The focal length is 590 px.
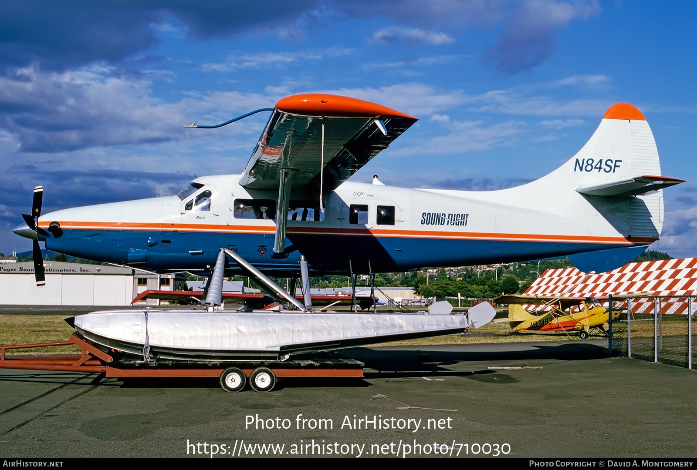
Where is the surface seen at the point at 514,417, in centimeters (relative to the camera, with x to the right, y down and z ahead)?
(208, 230, 735)

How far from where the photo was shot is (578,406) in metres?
8.21

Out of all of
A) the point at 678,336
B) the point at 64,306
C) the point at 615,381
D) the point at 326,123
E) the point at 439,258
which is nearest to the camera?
the point at 326,123

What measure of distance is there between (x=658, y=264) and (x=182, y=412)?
75.1 ft

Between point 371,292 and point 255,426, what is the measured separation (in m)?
5.29

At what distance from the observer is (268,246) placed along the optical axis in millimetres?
11734

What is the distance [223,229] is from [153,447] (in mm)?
6371

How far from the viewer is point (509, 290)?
6669 centimetres

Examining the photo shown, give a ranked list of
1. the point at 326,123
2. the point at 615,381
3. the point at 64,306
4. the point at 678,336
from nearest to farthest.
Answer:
the point at 326,123 < the point at 615,381 < the point at 678,336 < the point at 64,306

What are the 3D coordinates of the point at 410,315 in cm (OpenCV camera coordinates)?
(108, 141, 1019)

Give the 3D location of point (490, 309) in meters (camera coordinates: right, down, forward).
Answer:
(2.56, 1.35, 10.54)

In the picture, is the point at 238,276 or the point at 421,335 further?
the point at 238,276

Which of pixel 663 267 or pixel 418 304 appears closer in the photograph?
pixel 663 267

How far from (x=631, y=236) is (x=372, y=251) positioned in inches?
238

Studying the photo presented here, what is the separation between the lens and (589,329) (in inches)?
819

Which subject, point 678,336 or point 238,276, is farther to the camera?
point 678,336

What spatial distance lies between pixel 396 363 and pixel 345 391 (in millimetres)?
4121

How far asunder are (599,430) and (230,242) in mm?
7495

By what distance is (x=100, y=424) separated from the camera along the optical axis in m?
6.69

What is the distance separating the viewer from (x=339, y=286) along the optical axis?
69.6 m

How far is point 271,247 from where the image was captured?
11.7 metres

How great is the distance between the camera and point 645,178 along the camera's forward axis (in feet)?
38.8

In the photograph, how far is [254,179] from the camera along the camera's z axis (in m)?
11.3
